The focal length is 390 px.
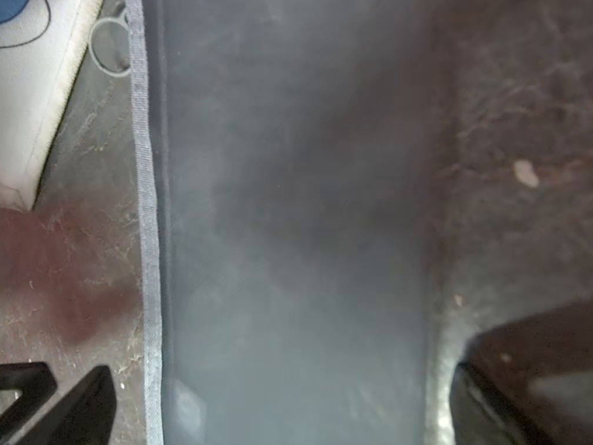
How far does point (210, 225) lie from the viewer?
15.0 centimetres

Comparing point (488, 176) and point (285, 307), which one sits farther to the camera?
point (285, 307)

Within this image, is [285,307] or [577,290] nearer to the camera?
[577,290]

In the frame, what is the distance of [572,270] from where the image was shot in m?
0.087

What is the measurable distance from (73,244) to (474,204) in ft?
0.698

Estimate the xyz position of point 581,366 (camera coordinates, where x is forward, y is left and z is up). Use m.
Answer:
(0.090, -0.059, -0.027)

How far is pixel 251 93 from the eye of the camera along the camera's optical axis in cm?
12.7

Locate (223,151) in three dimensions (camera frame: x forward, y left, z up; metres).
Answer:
(0.139, 0.027, 0.025)

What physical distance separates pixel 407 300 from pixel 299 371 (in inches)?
1.85

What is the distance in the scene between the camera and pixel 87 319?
22.2 cm

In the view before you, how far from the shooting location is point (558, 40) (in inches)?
3.14

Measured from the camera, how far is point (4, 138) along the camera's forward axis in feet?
0.717

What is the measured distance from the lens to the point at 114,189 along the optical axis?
0.188 meters

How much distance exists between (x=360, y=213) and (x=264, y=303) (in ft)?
0.161

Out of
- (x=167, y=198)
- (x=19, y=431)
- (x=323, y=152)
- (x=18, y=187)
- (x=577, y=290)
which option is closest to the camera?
(x=577, y=290)

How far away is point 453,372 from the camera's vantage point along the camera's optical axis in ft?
0.348

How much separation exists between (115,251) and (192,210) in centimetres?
6.6

